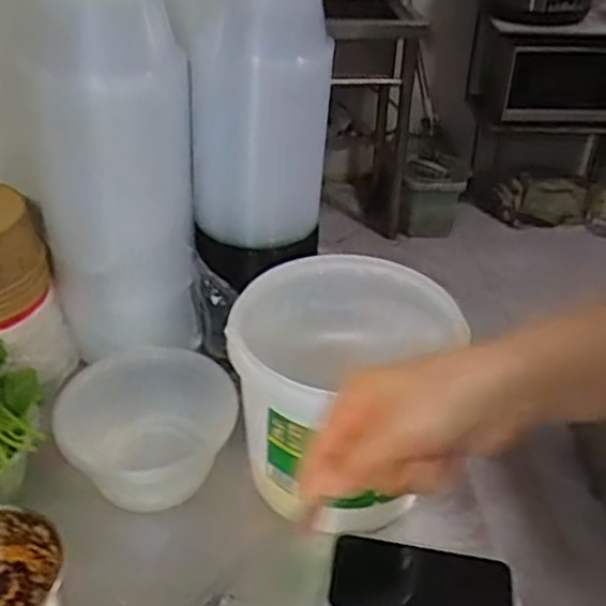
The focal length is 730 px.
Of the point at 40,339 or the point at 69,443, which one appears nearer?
the point at 69,443

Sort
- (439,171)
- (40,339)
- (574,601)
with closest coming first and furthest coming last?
(40,339) → (574,601) → (439,171)

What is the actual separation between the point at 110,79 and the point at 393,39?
7.212ft

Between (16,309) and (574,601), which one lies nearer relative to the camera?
(16,309)

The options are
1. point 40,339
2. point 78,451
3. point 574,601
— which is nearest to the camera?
point 78,451

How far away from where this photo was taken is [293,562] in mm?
702

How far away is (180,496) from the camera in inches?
27.85

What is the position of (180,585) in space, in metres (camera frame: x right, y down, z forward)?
(-0.114, 0.262, 0.695)

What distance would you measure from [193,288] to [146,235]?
3.48 inches

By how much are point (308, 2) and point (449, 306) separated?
1.136 feet

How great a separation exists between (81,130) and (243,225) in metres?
0.203

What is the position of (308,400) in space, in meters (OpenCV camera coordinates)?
(0.005, 0.079, 0.596)

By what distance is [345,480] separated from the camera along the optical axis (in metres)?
0.391

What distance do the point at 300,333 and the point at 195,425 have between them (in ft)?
0.505

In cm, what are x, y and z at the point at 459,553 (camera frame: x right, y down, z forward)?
(14.5, 23.0, 68.0)

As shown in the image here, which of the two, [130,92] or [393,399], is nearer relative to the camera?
[393,399]

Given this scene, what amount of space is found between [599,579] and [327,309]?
4.096ft

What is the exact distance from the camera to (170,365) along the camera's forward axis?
79.5cm

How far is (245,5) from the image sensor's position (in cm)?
72.9

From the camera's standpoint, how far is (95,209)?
32.00 inches

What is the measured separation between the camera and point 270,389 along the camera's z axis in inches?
24.33

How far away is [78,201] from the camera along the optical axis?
0.805m

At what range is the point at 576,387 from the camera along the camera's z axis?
0.378m
